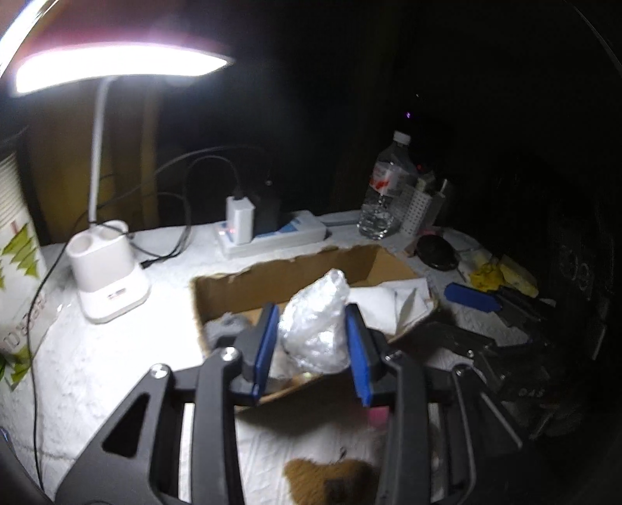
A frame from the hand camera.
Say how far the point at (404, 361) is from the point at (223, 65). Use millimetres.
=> Close to 215mm.
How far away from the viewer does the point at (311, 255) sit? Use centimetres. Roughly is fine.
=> The depth is 28cm.
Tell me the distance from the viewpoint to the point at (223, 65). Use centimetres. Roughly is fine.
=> It's 13cm away.
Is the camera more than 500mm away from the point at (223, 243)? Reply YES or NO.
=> NO.
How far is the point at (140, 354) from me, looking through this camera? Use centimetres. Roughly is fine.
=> It's roughly 19cm from the lens.
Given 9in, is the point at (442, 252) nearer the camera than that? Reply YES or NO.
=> NO.
